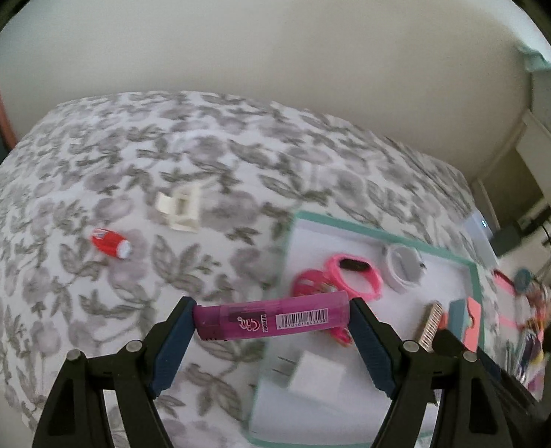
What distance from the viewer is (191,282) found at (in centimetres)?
21.6

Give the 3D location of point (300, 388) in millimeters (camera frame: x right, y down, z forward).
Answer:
(21, 132, 150)

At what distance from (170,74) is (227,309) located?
56.5cm

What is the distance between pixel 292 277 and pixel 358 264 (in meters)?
0.073

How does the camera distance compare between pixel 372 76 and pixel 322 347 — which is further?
pixel 372 76

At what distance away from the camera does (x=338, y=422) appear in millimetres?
151

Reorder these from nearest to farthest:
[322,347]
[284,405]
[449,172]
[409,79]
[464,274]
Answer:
[284,405] → [322,347] → [464,274] → [409,79] → [449,172]

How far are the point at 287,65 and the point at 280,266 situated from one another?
1.327 ft

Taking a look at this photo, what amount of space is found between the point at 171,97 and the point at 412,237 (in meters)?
0.539

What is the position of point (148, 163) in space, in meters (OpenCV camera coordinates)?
(-0.189, -0.094, 0.297)

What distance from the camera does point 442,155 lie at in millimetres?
449

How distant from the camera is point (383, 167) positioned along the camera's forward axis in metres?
0.360

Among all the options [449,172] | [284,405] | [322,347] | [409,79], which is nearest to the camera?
[284,405]

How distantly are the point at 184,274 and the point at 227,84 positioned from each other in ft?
1.400

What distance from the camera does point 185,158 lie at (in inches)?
12.11

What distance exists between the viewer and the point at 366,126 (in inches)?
17.87

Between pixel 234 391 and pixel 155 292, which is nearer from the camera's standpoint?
pixel 234 391

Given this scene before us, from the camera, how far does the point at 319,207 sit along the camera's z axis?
0.288 metres

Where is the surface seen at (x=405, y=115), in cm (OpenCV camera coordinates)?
(29.0, -24.7, 41.1)

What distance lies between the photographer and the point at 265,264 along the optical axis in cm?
23.7

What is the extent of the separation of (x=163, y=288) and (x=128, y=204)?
131 mm

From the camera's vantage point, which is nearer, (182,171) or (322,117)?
(182,171)

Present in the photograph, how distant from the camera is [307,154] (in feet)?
1.123
